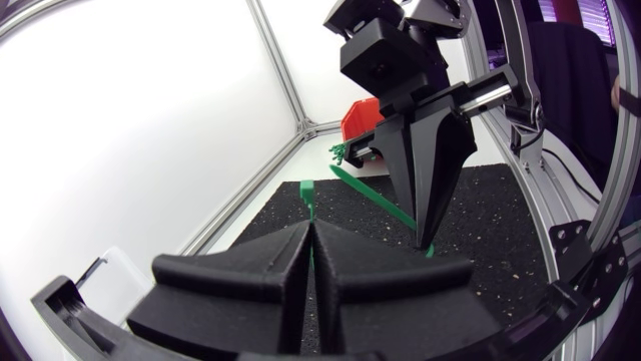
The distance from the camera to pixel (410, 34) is 7 inches.
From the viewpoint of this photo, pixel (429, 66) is 6 inches away.
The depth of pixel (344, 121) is 24 inches.
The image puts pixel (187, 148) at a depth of 21 inches.
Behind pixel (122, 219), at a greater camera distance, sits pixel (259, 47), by 17 inches.
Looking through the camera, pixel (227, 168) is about 25 inches away.
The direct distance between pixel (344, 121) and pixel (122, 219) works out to 24 inches.
